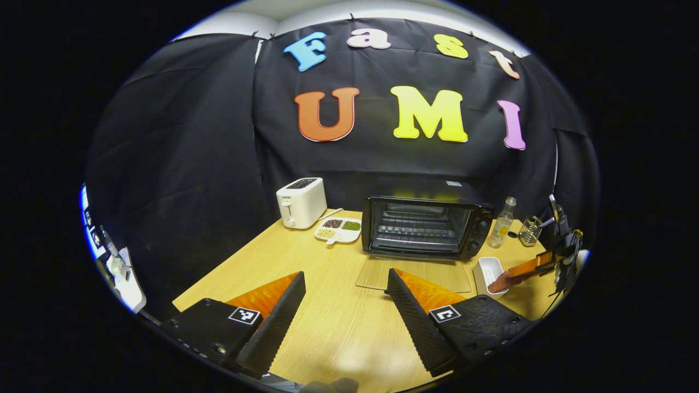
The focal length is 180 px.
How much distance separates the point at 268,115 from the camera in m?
0.660

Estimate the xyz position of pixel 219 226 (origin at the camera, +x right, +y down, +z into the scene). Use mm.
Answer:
(-583, 134, 630)

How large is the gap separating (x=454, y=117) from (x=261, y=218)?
1.065 meters

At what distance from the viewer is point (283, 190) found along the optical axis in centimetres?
55.2

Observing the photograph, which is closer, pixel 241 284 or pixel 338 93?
pixel 241 284

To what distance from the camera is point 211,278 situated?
33.0 centimetres

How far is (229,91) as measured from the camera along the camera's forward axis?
499 mm

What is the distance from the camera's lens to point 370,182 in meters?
0.725

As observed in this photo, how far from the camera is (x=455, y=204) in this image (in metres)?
0.334

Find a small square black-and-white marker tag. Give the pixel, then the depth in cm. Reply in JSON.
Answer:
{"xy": [243, 315], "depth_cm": 5.9}

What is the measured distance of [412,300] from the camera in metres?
0.089

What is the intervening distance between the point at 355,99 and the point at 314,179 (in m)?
0.438

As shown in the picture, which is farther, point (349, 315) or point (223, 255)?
point (223, 255)

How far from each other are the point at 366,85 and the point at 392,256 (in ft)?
2.503

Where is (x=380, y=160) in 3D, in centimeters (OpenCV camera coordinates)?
(13.7, -18.6, 69.8)

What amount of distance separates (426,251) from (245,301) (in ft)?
1.398

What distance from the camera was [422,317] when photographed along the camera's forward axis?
0.067 metres

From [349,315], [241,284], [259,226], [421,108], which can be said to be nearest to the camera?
[349,315]

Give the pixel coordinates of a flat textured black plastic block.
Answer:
(210,330)
